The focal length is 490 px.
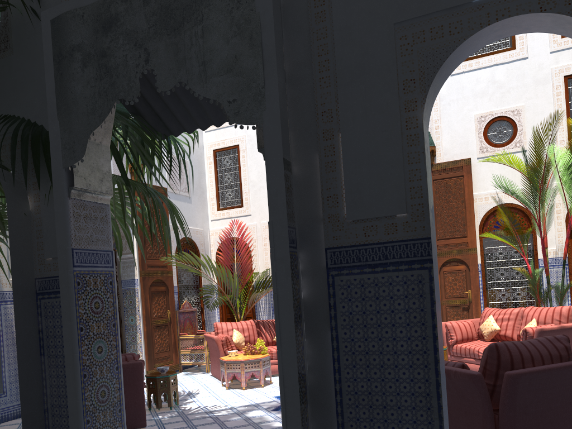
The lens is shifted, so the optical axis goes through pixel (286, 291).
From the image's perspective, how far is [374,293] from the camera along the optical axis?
6.82 feet

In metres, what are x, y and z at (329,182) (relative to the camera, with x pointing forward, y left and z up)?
(2.15, -0.19, 0.48)

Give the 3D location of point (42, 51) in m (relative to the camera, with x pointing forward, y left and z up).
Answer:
(2.81, 1.40, 1.38)

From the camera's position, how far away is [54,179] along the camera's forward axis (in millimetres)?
2422

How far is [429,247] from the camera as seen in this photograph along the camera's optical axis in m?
1.98

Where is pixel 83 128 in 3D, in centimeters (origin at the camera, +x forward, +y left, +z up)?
(234, 97, 78)

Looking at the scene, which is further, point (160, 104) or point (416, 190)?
point (160, 104)

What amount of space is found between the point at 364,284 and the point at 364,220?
0.27 m

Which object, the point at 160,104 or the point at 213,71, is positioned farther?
the point at 160,104

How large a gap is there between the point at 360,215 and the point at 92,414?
1637 mm

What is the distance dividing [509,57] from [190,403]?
554 centimetres

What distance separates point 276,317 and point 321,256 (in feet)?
1.32

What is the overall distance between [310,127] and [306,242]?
0.51m

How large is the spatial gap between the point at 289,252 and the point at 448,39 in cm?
105

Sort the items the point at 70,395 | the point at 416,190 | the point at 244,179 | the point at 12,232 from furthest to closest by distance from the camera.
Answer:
the point at 244,179 > the point at 12,232 > the point at 70,395 > the point at 416,190

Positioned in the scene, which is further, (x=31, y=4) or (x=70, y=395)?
(x=31, y=4)

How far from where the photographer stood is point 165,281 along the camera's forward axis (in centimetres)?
653

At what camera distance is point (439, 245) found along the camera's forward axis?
20.8 ft

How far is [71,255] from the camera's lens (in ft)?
7.87

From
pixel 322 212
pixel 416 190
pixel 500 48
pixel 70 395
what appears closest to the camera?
pixel 416 190

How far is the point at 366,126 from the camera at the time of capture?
2.07 meters

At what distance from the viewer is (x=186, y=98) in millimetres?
3034

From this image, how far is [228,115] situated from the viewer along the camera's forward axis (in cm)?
201
